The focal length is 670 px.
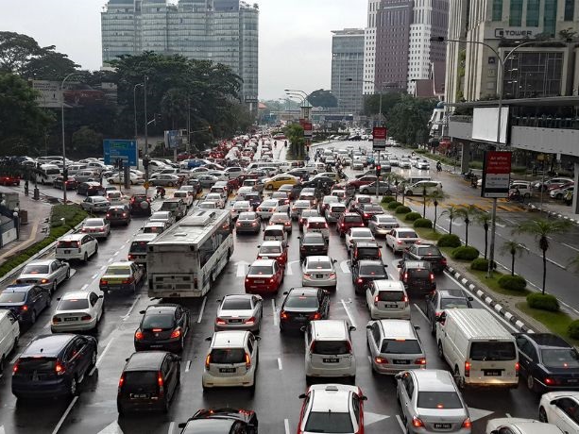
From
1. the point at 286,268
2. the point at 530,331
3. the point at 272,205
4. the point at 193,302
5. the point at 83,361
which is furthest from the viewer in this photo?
the point at 272,205

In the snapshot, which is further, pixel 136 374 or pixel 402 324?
pixel 402 324

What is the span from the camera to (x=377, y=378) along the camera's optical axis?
733 inches

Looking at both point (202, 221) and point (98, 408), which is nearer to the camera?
point (98, 408)

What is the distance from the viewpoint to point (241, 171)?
2910 inches

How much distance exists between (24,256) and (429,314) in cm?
2186

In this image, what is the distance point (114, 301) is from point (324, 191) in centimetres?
3650

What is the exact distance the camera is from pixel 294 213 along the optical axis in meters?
48.3

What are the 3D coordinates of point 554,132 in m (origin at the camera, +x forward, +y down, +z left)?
(48.25, -6.09, -19.14)

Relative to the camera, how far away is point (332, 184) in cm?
6598

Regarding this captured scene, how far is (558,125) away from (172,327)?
38.3 metres

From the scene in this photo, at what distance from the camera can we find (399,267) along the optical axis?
107 feet

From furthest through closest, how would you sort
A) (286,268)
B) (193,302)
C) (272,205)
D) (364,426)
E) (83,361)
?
(272,205) → (286,268) → (193,302) → (83,361) → (364,426)

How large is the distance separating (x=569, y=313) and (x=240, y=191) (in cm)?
3505

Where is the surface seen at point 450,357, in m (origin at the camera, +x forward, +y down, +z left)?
(19.20, 4.02, -4.60)

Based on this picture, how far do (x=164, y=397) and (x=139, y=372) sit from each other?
0.88m

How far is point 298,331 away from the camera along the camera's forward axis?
22.5m

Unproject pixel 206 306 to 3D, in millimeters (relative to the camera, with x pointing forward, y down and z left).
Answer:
(26610, 3541, 3297)

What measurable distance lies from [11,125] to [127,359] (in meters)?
43.3

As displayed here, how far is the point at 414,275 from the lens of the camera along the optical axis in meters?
27.6

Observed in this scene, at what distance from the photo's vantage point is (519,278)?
28078 mm

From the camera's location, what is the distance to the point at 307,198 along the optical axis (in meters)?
51.8
